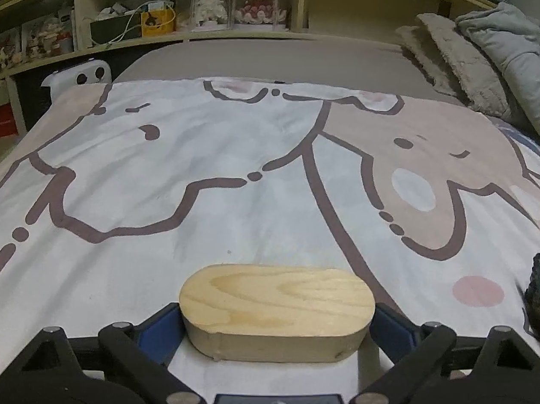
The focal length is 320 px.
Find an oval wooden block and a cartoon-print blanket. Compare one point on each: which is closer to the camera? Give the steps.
Oval wooden block: pixel (241, 312), depth ≈ 13.1 cm
Cartoon-print blanket: pixel (160, 181), depth ≈ 23.8 cm
Compare the depths: 13.1 < 23.8
Closer: oval wooden block
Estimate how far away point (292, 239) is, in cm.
20.4
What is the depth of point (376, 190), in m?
0.256
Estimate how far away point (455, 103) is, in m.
0.609
